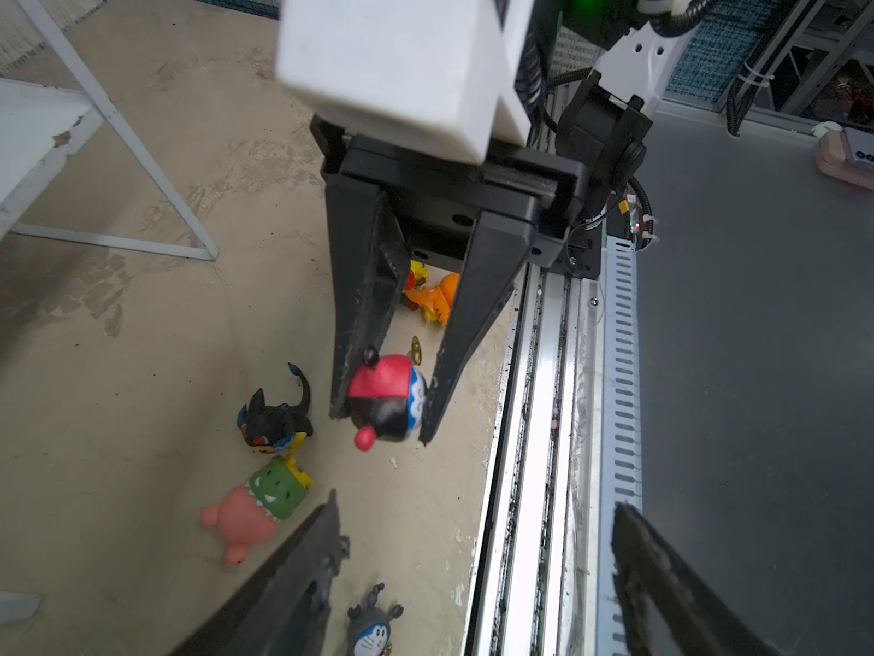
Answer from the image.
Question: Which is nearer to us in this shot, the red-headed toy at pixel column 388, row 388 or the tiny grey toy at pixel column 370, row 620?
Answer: The red-headed toy.

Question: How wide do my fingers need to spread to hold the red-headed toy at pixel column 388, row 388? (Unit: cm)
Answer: 2.6 cm.

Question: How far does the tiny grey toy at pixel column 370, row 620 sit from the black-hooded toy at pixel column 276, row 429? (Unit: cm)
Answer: 14.0 cm.

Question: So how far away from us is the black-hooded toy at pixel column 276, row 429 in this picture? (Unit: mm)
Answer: 272 mm.

